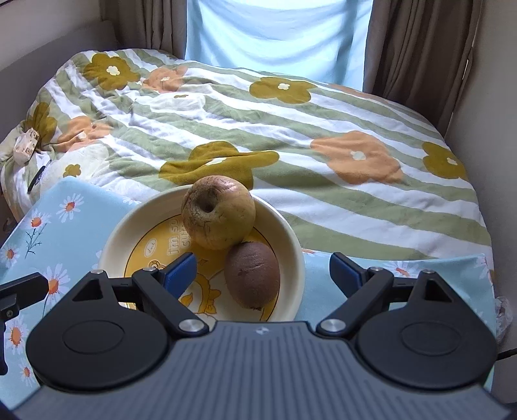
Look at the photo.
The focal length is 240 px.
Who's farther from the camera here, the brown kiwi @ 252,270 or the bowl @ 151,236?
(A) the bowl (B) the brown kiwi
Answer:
(A) the bowl
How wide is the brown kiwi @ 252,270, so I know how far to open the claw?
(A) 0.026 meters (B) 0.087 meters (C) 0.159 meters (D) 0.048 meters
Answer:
(D) 0.048 meters
